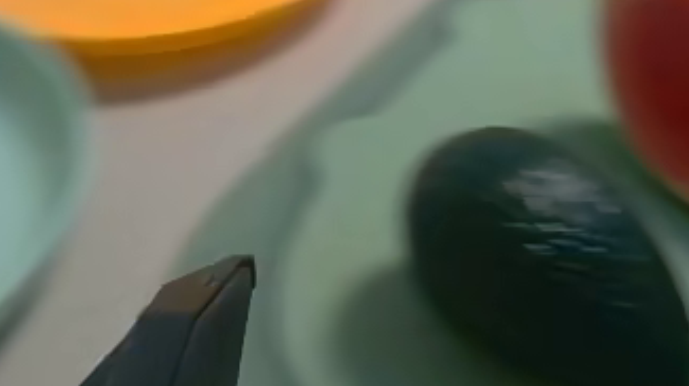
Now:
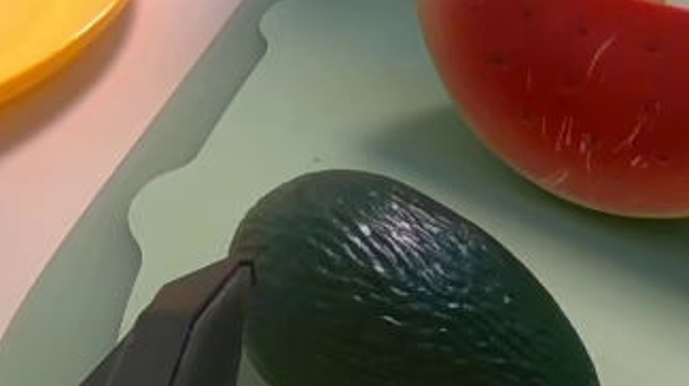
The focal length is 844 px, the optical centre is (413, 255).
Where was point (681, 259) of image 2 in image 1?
out of view
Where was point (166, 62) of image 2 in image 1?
[363, 35]
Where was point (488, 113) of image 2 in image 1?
[640, 119]
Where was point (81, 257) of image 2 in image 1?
[270, 178]
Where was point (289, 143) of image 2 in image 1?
[458, 119]
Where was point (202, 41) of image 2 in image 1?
[396, 23]
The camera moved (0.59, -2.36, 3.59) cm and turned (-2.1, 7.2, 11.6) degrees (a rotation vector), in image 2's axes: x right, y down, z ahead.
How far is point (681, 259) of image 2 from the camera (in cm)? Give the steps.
In image 1: out of view, so can't triangulate
Depth: about 23.6 cm
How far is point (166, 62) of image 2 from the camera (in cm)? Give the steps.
In image 1: (363, 35)
Lens distortion: small
Corrected for the turn = (363, 35) rotated by (2.1, -7.2, -11.6) degrees = (207, 23)
Disparity in x = 207 - 166 = 41 px
Pixels from centre = 207 - 413 = -206 px
Depth = (focal length * move right - pixels from centre * move ahead) / disparity = (844 * 0.59 - (-206) * 3.59) / 41 = (497.96 - (-739.54)) / 41 = 1237.5 / 41 = 30.2 cm
